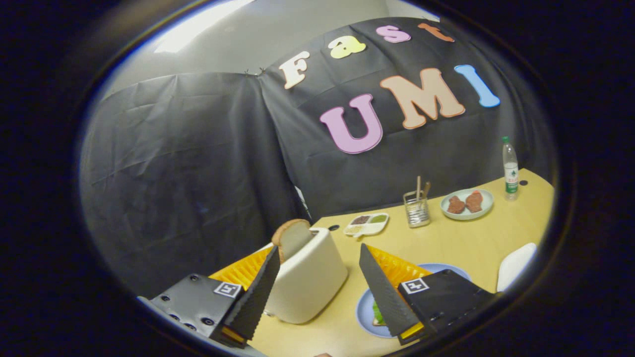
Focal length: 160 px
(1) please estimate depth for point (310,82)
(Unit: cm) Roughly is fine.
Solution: 83cm
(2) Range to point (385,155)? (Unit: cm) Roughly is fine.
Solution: 76cm
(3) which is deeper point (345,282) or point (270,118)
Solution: point (270,118)
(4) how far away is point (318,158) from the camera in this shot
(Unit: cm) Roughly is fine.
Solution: 94cm
